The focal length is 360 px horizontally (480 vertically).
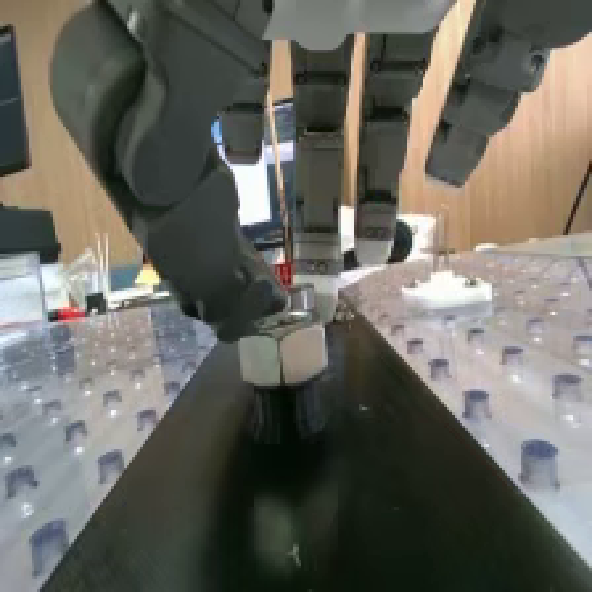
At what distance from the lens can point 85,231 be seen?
2.756 m

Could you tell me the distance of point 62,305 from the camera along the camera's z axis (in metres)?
1.272

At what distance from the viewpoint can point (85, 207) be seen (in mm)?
2746

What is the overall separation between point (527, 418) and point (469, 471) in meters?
0.033

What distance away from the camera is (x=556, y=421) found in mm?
82

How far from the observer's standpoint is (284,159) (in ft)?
3.408

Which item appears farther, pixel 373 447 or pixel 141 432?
pixel 141 432

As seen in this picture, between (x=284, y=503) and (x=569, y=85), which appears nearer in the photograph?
(x=284, y=503)

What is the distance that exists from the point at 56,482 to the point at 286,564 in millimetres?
73

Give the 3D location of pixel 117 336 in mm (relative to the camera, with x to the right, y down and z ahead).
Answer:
(-136, 24, 268)

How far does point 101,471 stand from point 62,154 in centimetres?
327.3

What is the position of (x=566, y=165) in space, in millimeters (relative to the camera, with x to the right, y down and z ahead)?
(1976, -723, 2656)

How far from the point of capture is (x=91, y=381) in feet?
0.555

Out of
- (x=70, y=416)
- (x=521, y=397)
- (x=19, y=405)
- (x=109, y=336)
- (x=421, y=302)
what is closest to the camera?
(x=521, y=397)

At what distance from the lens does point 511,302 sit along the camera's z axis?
0.179 metres

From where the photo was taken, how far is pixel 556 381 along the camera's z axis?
3.85 inches

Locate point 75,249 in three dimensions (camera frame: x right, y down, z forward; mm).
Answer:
(-1727, -261, 2765)

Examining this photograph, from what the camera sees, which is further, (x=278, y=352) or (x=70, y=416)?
(x=70, y=416)

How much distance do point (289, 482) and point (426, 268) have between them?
306mm

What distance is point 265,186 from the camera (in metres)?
1.045

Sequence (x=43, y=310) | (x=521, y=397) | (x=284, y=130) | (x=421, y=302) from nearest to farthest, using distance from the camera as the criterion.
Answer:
(x=521, y=397) → (x=421, y=302) → (x=43, y=310) → (x=284, y=130)

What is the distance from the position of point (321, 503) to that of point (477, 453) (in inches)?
1.18

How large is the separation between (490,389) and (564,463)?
3.1cm
